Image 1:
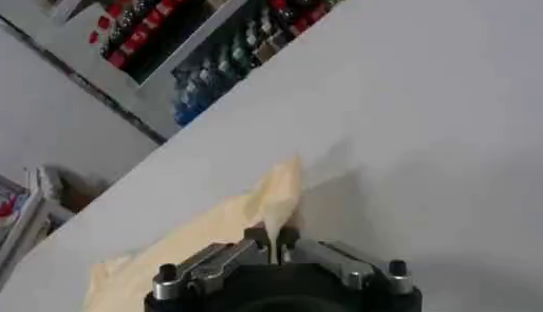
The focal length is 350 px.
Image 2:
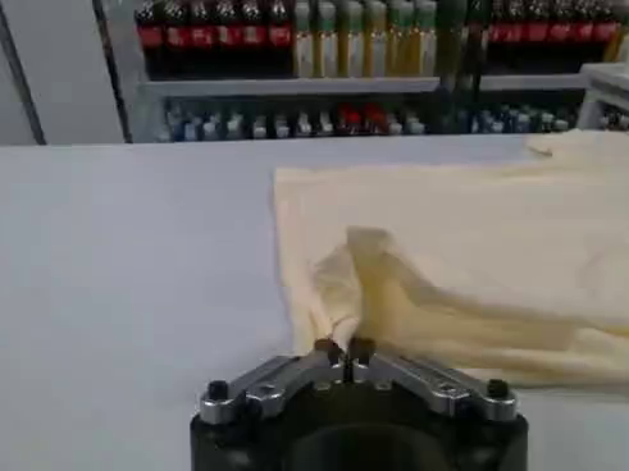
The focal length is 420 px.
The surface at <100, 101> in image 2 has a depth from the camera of 184.7 cm.
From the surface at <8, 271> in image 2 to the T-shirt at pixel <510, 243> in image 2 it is 38.5 cm.
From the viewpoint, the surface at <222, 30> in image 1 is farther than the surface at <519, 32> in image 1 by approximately 116.2 cm.
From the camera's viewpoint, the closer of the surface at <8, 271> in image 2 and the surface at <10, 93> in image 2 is the surface at <8, 271> in image 2.
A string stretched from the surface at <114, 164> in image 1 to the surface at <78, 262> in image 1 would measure 217.6 cm.
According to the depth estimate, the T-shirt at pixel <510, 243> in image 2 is 34.3 cm from the camera.
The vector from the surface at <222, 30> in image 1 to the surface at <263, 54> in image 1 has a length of 27.7 cm.
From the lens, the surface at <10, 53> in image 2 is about 171.3 cm away.
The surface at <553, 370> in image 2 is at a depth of 22.2 cm.
